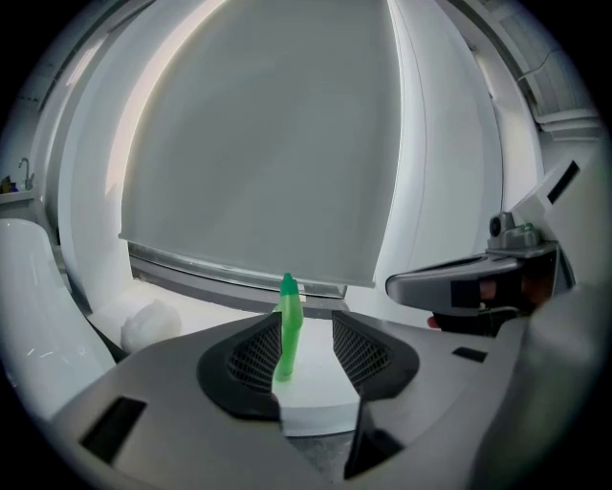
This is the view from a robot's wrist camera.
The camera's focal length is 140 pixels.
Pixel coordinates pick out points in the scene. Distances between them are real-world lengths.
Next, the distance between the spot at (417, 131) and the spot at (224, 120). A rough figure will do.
429 millimetres

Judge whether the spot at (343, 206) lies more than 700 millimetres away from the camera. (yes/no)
no

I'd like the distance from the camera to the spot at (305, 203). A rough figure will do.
288 millimetres

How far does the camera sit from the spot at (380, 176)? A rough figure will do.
285 millimetres

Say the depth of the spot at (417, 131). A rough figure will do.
227 millimetres

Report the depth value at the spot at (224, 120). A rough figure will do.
233 millimetres

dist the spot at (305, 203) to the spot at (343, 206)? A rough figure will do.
81 millimetres

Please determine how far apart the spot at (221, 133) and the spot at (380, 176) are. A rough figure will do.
361 millimetres

